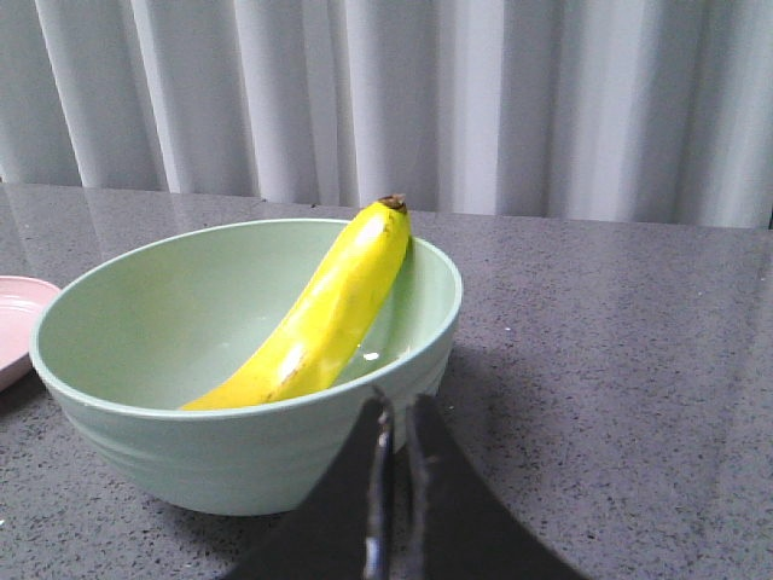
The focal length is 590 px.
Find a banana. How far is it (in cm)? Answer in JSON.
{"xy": [298, 361], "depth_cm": 30.3}
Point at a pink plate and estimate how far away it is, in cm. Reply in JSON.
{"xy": [25, 296], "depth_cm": 47.4}
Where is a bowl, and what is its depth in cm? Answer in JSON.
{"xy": [153, 326], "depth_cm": 34.0}
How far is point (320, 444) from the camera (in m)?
0.224
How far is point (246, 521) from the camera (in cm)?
27.9
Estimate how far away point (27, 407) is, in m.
0.365
